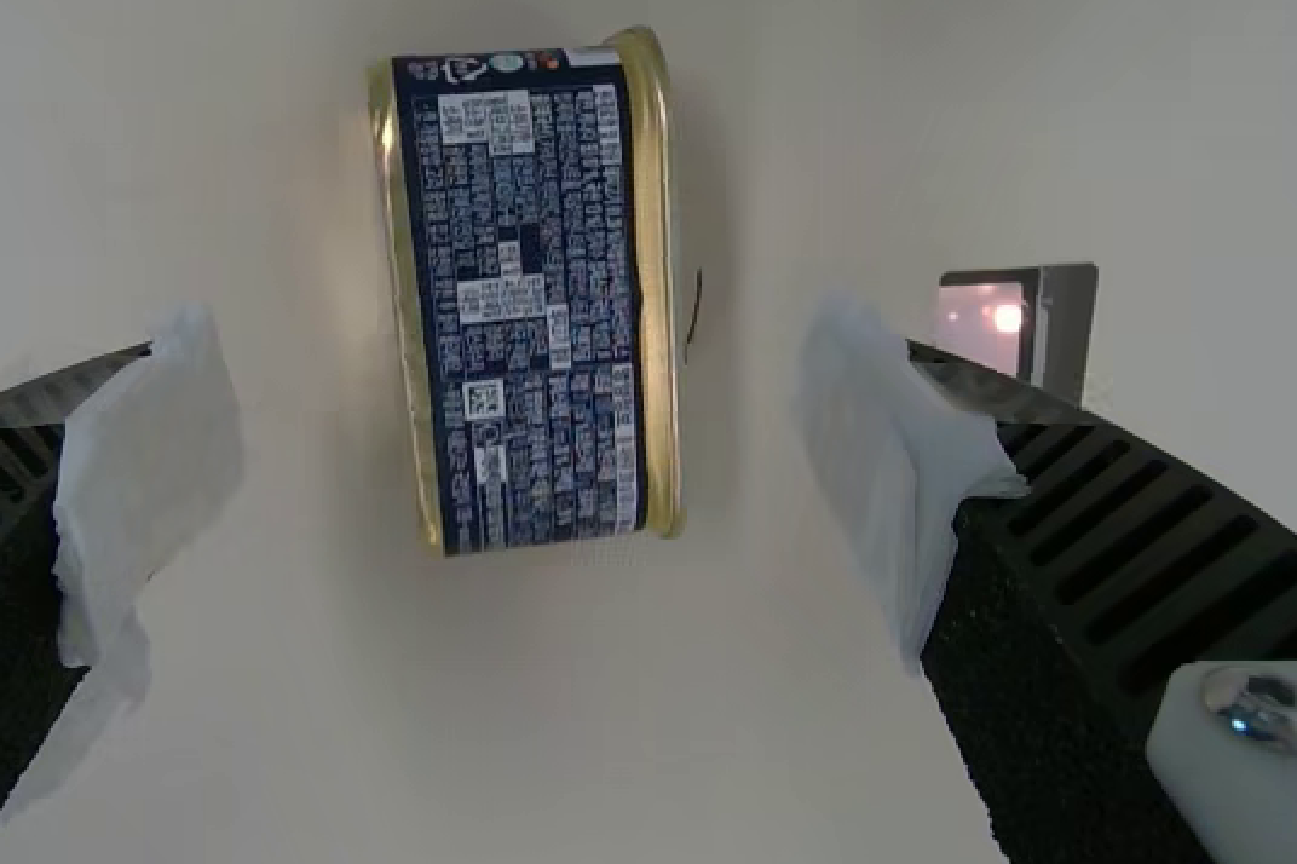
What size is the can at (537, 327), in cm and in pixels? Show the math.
Actual span ≈ 9.2 cm
Edges: (515, 52), (555, 542)
Apparent span = √((555 - 515)² + (542 - 52)²) = 492 px
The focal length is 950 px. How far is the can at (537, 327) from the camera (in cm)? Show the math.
Distance = focal length × actual span / apparent span = 950 × 9.2 / 492 = 17.8 cm
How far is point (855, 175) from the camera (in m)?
0.237
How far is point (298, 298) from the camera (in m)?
0.208
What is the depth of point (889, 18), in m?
0.229
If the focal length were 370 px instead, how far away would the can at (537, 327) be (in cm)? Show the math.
Distance = focal length × actual span / apparent span = 370 × 9.2 / 492 = 6.9 cm
